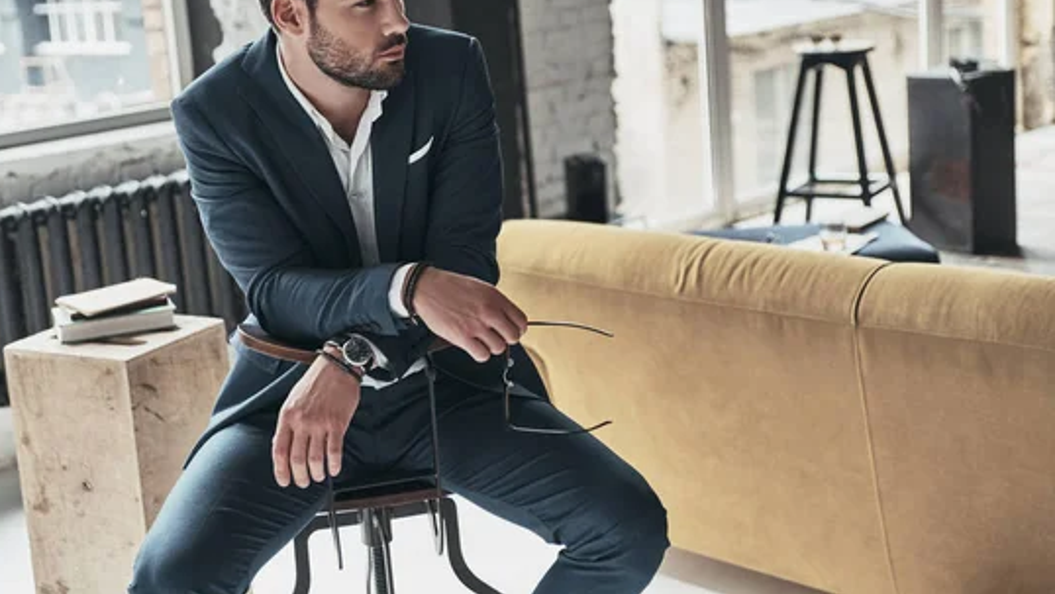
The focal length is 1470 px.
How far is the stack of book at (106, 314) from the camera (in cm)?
296.3
